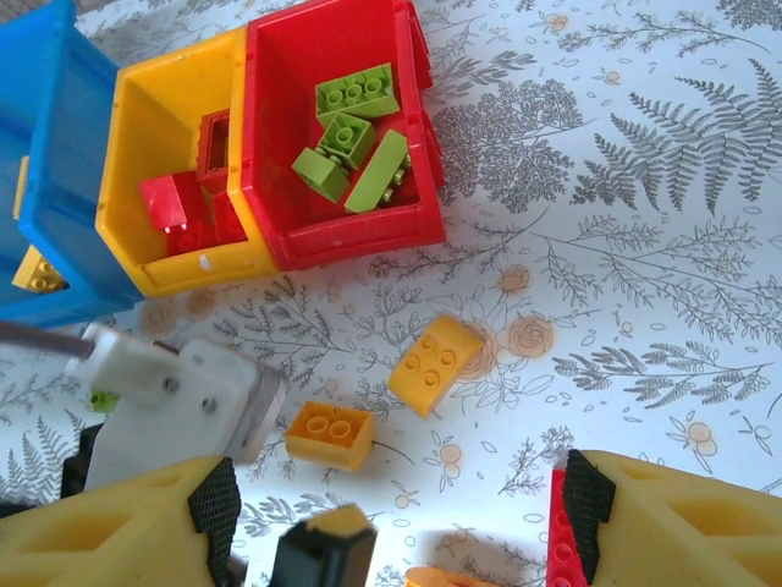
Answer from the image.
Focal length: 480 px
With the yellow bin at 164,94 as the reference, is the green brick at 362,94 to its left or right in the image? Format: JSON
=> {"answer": "right"}
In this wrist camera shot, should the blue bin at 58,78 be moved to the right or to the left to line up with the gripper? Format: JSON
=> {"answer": "right"}
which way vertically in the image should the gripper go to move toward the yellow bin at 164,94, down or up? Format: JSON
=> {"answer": "up"}
